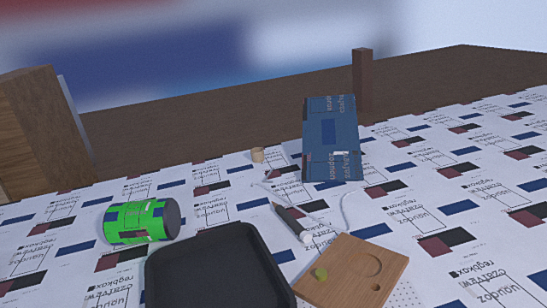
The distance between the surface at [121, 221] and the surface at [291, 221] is 11.1 inches.
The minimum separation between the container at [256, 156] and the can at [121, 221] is 10.0 inches.
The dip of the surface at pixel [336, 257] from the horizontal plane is 0 deg.
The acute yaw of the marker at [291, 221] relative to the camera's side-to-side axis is 64 deg.
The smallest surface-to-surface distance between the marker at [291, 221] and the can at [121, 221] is 6.7 inches.
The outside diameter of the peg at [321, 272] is 0.6 inches.
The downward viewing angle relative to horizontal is 25 deg.
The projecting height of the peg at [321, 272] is 0.3 inches.
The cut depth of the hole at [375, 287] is 0.2 inches.
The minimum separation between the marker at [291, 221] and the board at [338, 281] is 1.3 inches.
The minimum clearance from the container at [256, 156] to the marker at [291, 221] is 7.6 inches.
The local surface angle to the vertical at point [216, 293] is 90 deg.
